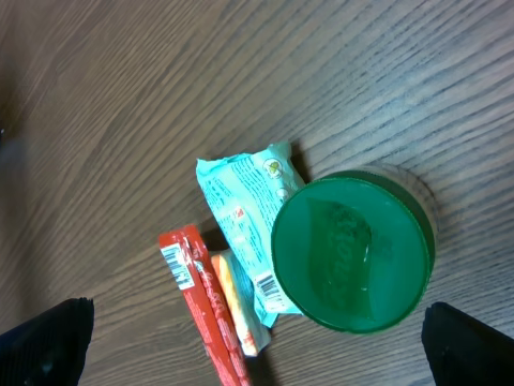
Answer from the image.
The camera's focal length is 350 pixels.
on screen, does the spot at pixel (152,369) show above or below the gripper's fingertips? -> Below.
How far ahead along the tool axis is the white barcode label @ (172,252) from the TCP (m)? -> 0.135 m.
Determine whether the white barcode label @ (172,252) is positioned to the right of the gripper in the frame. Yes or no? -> No.
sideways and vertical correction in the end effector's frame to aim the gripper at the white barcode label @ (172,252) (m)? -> 0.062 m to the left, then 0.071 m down.
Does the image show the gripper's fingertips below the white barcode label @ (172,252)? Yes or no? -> Yes.
